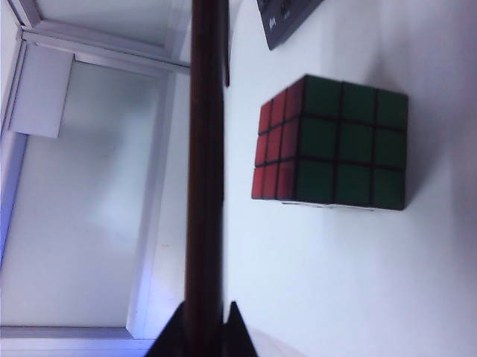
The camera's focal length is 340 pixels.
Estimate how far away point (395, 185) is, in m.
0.161
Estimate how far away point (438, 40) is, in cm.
15.7
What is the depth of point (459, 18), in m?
0.147
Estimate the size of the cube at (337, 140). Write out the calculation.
True size ≈ 7.6 cm
Opposite edges: (259, 135), (405, 146)
Size in the image = √((405 − 259)² + (146 − 135)²) = 146 px
